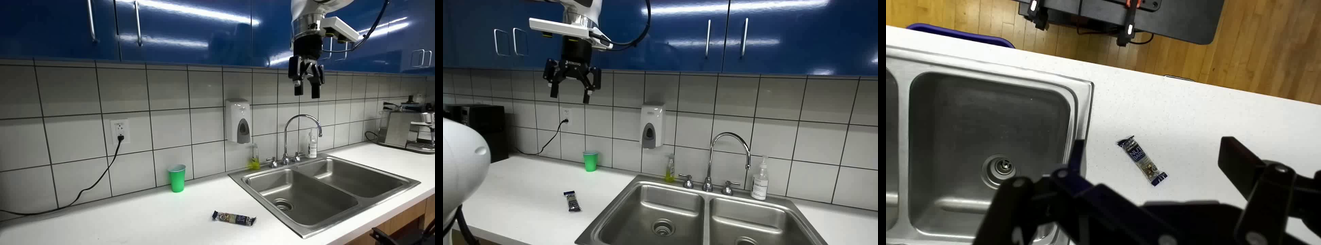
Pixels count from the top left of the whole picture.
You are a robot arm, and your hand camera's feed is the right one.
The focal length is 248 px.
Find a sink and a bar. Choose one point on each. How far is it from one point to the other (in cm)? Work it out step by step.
Sink: pixel (988, 112), depth ≈ 70.4 cm
Bar: pixel (1142, 161), depth ≈ 65.0 cm
Offset in the image plane ≈ 45.0 cm
Depth offset = 70.4 - 65.0 = 5.4 cm
Distance = sqrt(offset in the image plane^2 + depth offset^2) = sqrt(45.0^2 + 5.4^2) = 45.3 cm
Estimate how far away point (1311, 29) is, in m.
1.53
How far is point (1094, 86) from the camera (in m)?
0.60
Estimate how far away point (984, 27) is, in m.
1.32
